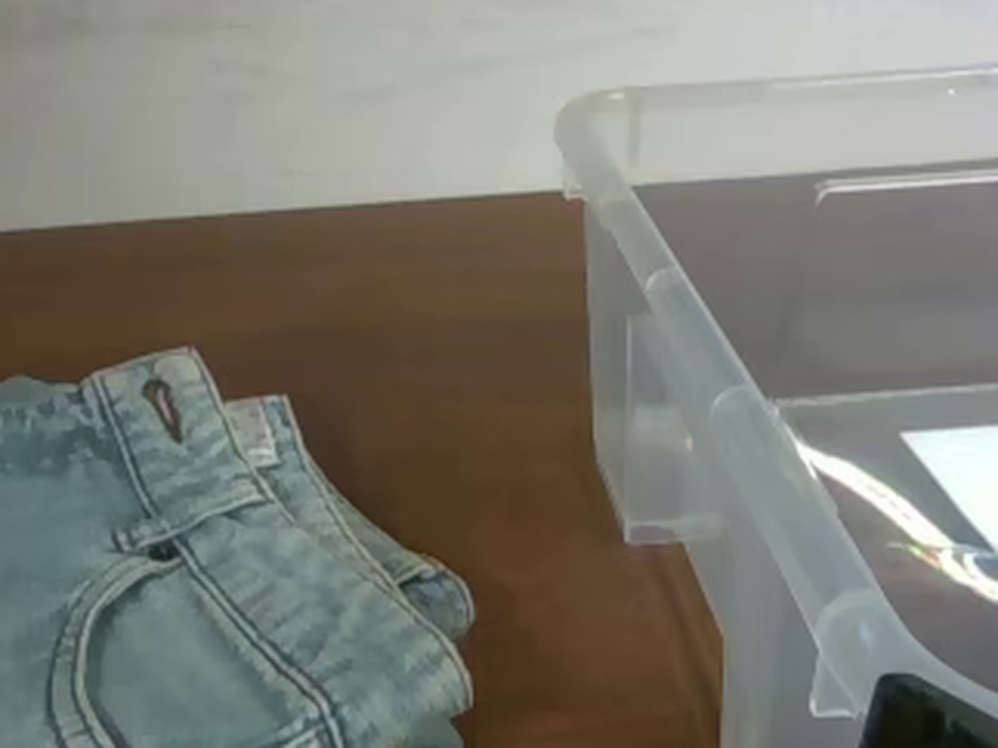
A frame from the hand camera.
Operator: Which way must the teal garment located at (72, 561) move to reach the container located at (977, 285), left or right?
Robot: right
Operator: Does a forward move of 0.09 m take the gripper's fingertips past the teal garment located at (72, 561)? (Y/N)
Robot: N
Operator: To reach the container located at (977, 285) in this image, which way should the teal garment located at (72, 561) go vertically?
Robot: up
